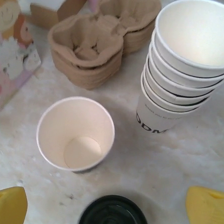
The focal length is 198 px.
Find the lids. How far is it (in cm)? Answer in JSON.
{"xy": [112, 220], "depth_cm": 23.3}
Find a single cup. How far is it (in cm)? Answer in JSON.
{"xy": [76, 134], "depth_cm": 32.7}
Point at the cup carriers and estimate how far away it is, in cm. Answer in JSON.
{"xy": [90, 50], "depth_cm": 34.4}
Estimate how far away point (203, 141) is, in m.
0.337
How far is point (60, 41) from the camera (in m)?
0.312
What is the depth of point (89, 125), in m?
0.304
